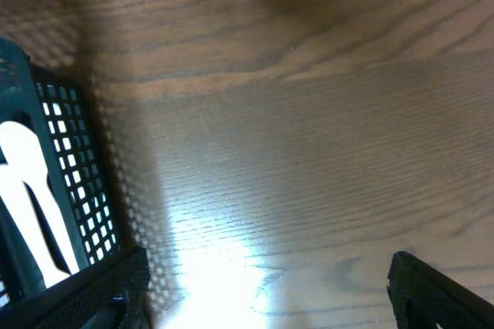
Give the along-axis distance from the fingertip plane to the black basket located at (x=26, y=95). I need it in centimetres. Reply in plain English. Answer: Along the tool axis, the black basket located at (x=26, y=95) sits beyond the tool tip by 10.2 cm.
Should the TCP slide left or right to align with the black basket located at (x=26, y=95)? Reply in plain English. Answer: With the gripper as reference, the black basket located at (x=26, y=95) sits to the left.
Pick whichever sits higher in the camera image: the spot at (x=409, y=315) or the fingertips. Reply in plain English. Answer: In the camera image, the fingertips appear higher than the spot at (x=409, y=315).
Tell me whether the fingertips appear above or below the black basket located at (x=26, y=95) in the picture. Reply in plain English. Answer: In the picture, the fingertips are below the black basket located at (x=26, y=95).
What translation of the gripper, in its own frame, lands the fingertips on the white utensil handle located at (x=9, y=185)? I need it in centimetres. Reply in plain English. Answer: In the end effector's own frame, reaching the white utensil handle located at (x=9, y=185) takes a move of 21.9 cm to the left, 5.0 cm down and 14.6 cm forward.
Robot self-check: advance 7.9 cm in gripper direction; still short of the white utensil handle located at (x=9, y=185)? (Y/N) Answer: Y.
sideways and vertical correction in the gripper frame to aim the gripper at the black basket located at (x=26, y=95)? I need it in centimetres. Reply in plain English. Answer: In gripper coordinates, pointing the fingers straight at the black basket located at (x=26, y=95) calls for a shift of 14.3 cm to the left and 3.5 cm up.
